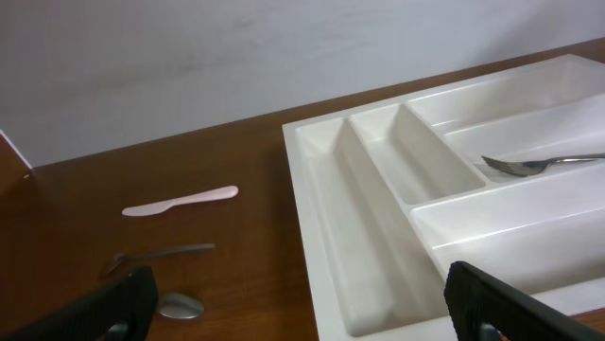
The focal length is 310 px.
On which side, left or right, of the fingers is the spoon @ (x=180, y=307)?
left
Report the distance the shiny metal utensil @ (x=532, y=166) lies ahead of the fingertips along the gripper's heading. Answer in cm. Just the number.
23.7
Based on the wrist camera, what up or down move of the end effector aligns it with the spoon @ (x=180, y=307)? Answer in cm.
down by 16.3
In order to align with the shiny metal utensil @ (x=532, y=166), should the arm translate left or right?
right
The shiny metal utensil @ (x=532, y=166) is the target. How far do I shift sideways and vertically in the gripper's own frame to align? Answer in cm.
right by 25.6, down by 7.2
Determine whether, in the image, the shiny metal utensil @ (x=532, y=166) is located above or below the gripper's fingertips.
above
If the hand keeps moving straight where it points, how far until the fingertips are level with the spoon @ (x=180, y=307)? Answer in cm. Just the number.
12.5
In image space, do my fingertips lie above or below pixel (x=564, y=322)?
above
